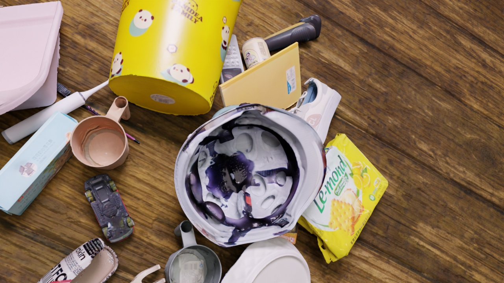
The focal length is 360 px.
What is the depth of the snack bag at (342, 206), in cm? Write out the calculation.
Edge pixels: (375, 167), (323, 257)
Physical size: about 21.7 cm
Apparent size = sqrt((375 - 323)^2 + (257 - 167)^2) = 104 px
Depth = focal length * physical size / apparent size = 360 * 21.7 / 104 = 75.1 cm
